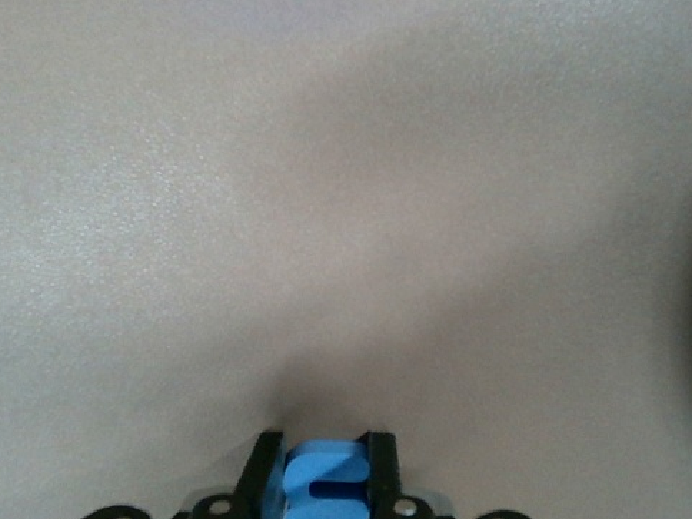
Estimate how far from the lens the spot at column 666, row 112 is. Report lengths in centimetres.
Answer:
13.7 centimetres
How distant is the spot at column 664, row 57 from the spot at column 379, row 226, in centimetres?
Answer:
8.2 centimetres
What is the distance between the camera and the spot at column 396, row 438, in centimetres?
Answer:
15.6 centimetres
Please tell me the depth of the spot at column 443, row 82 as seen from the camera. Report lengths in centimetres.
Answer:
13.8 centimetres
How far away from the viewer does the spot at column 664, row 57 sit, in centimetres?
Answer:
13.5 centimetres
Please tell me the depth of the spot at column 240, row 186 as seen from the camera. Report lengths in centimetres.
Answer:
14.4 centimetres
